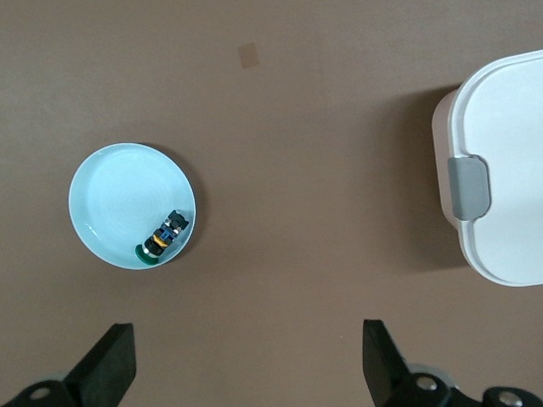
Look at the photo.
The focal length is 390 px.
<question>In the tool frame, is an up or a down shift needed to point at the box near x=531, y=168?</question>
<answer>Up</answer>
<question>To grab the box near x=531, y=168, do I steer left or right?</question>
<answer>Right</answer>
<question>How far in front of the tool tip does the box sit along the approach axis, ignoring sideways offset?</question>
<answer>8.7 inches</answer>
